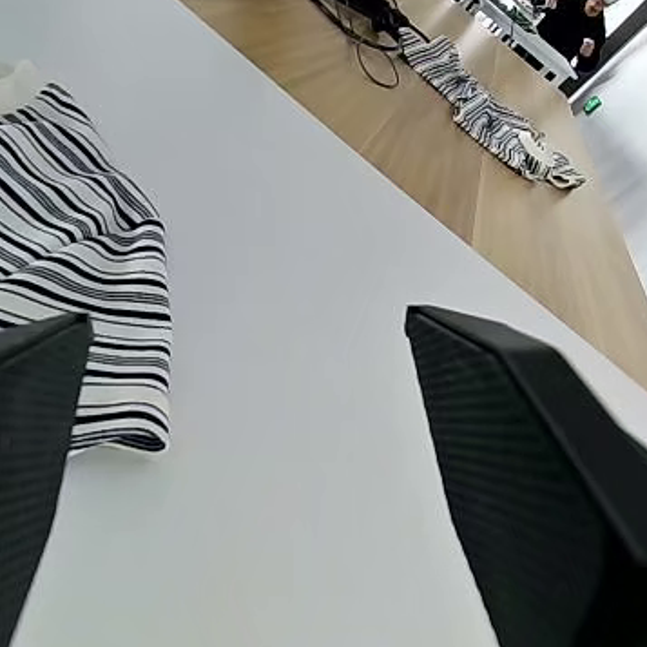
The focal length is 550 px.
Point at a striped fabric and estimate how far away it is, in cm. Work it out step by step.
Location: (486, 120)
Endpoints: (401, 31), (560, 188)
Apparent size = √((560 - 401)² + (188 - 31)²) = 223 px
Actual size ≈ 32.8 cm
Depth = focal length · actual size / apparent size = 550 · 32.8 / 223 = 80.9 cm
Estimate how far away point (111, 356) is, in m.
0.201
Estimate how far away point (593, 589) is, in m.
0.055
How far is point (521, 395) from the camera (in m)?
0.066
